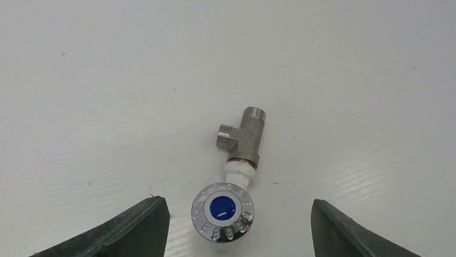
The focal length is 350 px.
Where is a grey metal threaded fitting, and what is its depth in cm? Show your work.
Position in the image: (242, 136)
Endpoints: (218, 132), (261, 138)
Apparent span = sqrt((261 - 218)^2 + (138 - 132)^2) = 43 px
True span: about 3.7 cm
Depth = focal length * true span / apparent span = 350 * 3.7 / 43 = 30.1 cm
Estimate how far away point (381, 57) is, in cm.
37.4
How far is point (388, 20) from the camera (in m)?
0.395
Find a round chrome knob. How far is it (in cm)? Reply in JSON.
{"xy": [223, 213], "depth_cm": 20.6}
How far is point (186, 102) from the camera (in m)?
0.315
